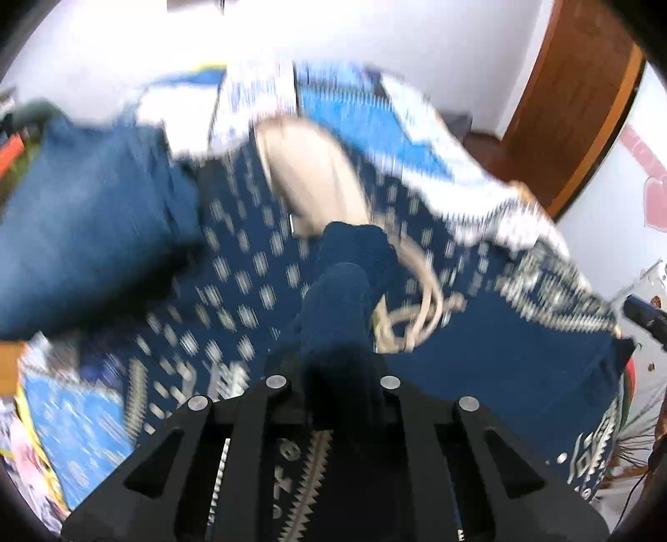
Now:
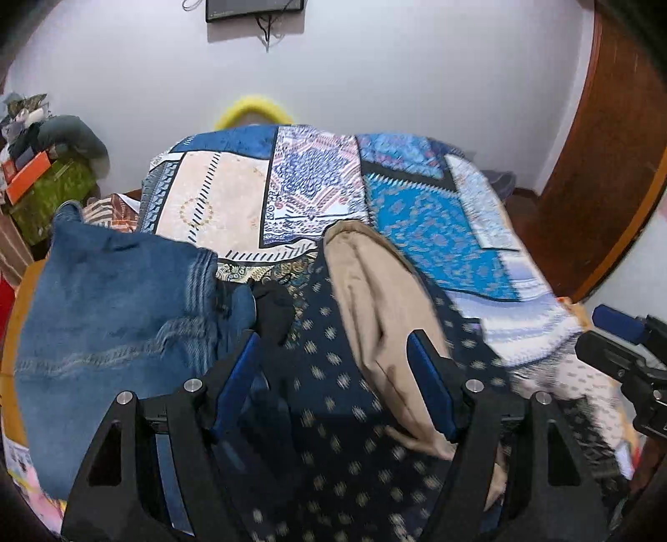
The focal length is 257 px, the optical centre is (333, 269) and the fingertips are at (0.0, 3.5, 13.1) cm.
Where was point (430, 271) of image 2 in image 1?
[354, 148]
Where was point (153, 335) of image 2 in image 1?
[108, 175]
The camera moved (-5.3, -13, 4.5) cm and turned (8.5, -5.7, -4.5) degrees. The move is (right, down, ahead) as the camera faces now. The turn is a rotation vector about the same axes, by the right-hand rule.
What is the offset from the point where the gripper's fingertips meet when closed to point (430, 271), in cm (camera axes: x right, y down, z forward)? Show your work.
Match in image 1: (354, 148)
Lens distortion: too large to triangulate
Depth by eye: about 33.4 cm
Right of the camera: about 13.3 cm
Down from the camera: about 0.3 cm
Offset = (right, down, depth) - fingertips = (13.3, 0.3, 33.4) - (0.0, 3.5, 13.1) = (13.3, -3.2, 20.3) cm
If I closed now, would that point be between the fingertips? no
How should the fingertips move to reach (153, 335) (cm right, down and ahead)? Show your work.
Match in image 1: (108, 175)
Lens distortion: too large to triangulate
Depth by eye: about 13.6 cm
Right of the camera: about -12.1 cm
Down from the camera: about 4.4 cm
Offset = (right, down, depth) - fingertips = (-12.1, 4.4, 13.6) - (0.0, 3.5, 13.1) = (-12.1, 0.9, 0.5) cm
If I closed now, would that point be between the fingertips? no
